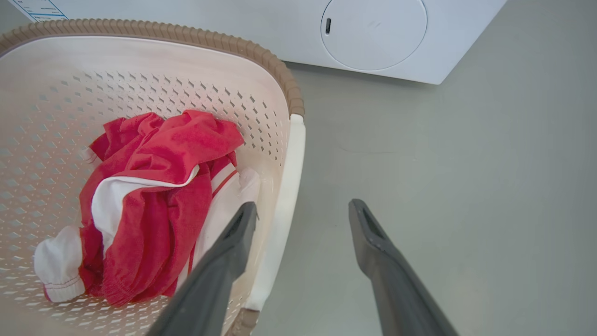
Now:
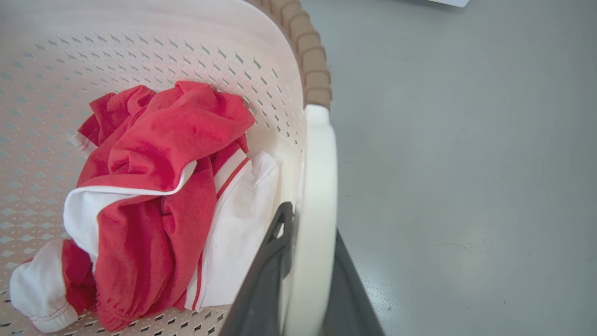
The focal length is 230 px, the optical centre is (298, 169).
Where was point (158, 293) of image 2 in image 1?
[156, 273]
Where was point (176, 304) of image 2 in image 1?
[167, 291]
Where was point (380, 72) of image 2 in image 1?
[336, 114]
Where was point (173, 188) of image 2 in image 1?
[183, 182]
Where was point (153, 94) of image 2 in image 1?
[161, 119]
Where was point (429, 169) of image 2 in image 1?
[372, 183]
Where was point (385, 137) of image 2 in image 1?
[340, 159]
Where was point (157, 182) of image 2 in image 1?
[172, 177]
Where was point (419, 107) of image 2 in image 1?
[363, 139]
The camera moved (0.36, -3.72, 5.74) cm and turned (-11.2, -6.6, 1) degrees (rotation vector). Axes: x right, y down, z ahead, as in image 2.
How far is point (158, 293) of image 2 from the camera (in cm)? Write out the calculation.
Match in image 1: (156, 273)
Lens distortion: small
Corrected for the turn = (156, 273) rotated by (11.2, 6.6, -1) degrees = (199, 220)
Shift in y = 220 - 293 = -73 px
Pixels from centre = 220 - 169 = 51 px
Depth = (focal length * move down - pixels from centre * move ahead) / shift = (230 * (-3.72) - 51 * 5.74) / (-73) = (-855.6 - 292.74) / (-73) = -1148.34 / (-73) = 15.7 cm
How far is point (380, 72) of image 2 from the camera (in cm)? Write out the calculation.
Match in image 1: (336, 114)
Lens distortion: small
Corrected for the turn = (336, 114) rotated by (11.2, 6.6, -1) degrees = (366, 60)
Shift in x = 366 - 380 = -14 px
Pixels from centre = 366 - 298 = 68 px
Depth = (focal length * move right - pixels from centre * move ahead) / shift = (230 * 0.36 - 68 * 5.74) / (-14) = (82.8 - 390.32) / (-14) = -307.52 / (-14) = 22.0 cm
